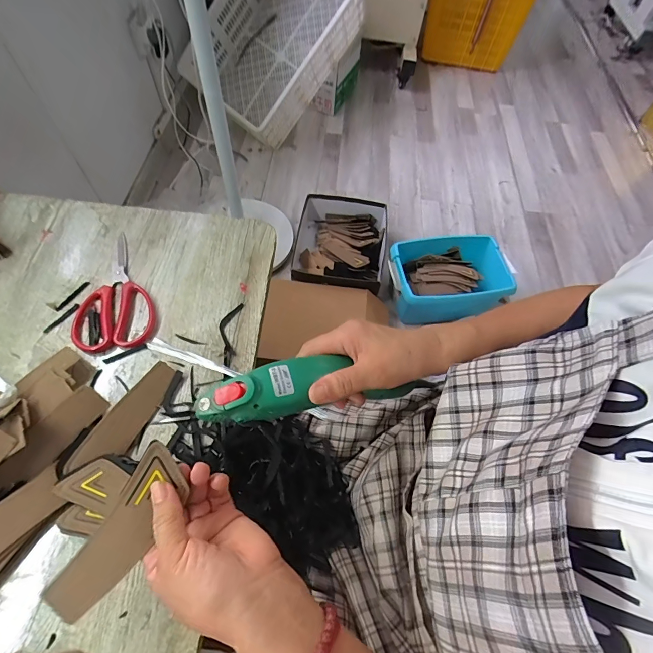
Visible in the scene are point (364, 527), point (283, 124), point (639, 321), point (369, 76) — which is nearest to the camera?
point (639, 321)

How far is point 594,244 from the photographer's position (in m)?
1.373

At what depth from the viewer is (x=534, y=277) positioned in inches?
49.54

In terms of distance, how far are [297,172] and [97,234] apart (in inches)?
39.55

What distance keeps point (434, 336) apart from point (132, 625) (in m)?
0.379

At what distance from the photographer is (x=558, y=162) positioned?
1.601 meters

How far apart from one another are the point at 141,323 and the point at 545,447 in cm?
46.3

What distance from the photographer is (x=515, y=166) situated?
1539 mm

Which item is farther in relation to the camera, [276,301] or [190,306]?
[276,301]

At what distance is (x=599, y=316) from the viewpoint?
0.849 feet

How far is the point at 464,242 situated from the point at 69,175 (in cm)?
114.2

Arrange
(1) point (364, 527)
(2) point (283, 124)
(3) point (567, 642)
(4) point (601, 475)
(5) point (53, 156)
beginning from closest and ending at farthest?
1. (3) point (567, 642)
2. (4) point (601, 475)
3. (1) point (364, 527)
4. (5) point (53, 156)
5. (2) point (283, 124)

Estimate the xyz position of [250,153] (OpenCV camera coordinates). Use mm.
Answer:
(-329, -745, 1557)

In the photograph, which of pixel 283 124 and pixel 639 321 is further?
pixel 283 124

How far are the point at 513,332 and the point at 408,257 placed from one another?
0.807 m

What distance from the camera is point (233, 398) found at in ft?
0.890

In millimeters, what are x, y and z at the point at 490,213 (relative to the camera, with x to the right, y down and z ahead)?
(648, -445, 1423)

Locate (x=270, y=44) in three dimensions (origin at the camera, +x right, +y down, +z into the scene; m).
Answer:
(-0.243, -1.223, 1.562)

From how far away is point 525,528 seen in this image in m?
0.175

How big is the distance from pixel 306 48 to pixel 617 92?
1.778 m

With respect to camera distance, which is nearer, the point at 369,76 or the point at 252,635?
the point at 252,635

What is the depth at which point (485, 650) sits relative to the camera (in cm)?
18.1

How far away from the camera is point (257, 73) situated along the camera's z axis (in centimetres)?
157.6
